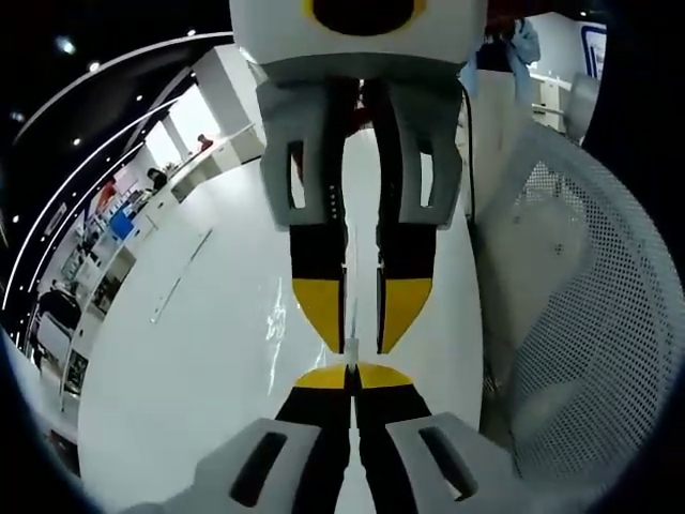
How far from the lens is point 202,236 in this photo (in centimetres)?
52.6

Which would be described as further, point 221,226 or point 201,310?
point 221,226

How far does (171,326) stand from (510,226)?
0.57m

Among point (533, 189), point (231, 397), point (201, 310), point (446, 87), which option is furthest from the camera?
point (201, 310)

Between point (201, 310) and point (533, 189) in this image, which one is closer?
point (533, 189)

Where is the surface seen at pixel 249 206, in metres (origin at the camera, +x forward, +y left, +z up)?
(0.534, 0.251, 0.129)

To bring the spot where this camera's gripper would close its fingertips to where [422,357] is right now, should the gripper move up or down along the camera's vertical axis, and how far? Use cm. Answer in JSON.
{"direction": "down", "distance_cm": 4.4}

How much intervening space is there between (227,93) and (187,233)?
4.14 m

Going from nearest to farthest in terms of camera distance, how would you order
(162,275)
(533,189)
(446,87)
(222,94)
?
(446,87), (533,189), (162,275), (222,94)

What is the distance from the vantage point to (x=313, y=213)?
9.4cm

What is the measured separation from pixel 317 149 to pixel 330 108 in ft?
0.06

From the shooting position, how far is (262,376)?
0.22 meters

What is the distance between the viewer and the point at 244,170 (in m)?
0.81

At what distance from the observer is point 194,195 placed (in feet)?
3.02

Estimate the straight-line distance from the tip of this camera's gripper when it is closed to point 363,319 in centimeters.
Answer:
11.7

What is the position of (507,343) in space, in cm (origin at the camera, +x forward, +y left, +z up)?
(17.0, -15.8, -8.6)

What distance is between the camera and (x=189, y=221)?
0.67 meters

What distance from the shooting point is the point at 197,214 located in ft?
2.23

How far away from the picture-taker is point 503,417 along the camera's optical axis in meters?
0.13

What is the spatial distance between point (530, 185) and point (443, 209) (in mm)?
182

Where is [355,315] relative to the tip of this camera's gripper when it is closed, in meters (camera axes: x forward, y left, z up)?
(0.120, -0.012, -0.015)

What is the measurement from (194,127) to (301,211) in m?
6.21

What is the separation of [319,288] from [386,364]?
135 millimetres

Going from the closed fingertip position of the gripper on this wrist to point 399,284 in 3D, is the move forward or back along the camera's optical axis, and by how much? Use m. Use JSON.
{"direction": "back", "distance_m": 0.019}

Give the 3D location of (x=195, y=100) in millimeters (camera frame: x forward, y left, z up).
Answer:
(3365, 3523, 3610)

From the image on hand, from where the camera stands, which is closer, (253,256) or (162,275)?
(253,256)

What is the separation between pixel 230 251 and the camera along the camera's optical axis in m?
0.42
